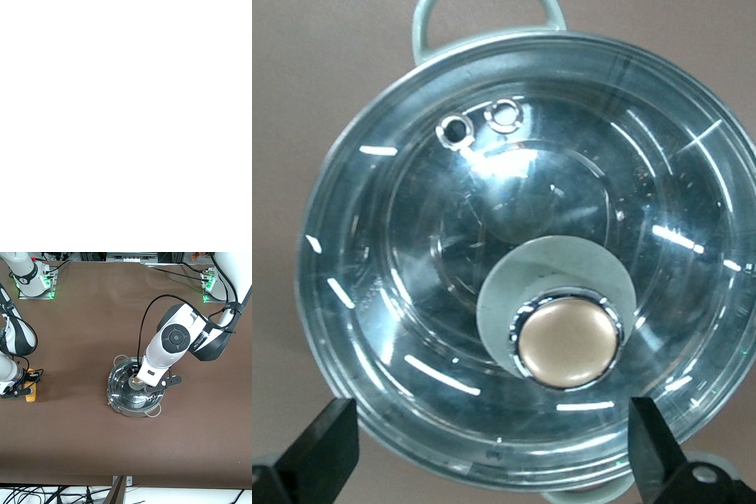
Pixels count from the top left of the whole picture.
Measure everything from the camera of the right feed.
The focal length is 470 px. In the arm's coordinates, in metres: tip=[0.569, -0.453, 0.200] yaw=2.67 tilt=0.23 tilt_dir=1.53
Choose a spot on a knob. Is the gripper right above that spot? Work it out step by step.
Knob: at (568, 338)
Where the gripper would land: (491, 363)
Gap right in the picture ~ 0.029 m
Gap up in the picture ~ 0.018 m
Picture right, in the arm's axes = (cos(yaw), sin(yaw)) = (cos(2.67), sin(2.67)) = (-0.891, 0.454)
Picture up, in the arm's axes = (-sin(yaw), cos(yaw)) = (-0.454, -0.891)
Move = gap right * picture right + gap up * picture up = 0.029 * (-0.891, 0.454) + 0.018 * (-0.454, -0.891) = (-0.034, -0.003) m
Goal = tip + move = (0.569, -0.453) + (-0.034, -0.003) = (0.535, -0.456) m
Distance to move = sqrt((-0.034)**2 + (-0.003)**2) = 0.034 m
Lined up (within 0.02 m)? 0.034 >= 0.02, so no
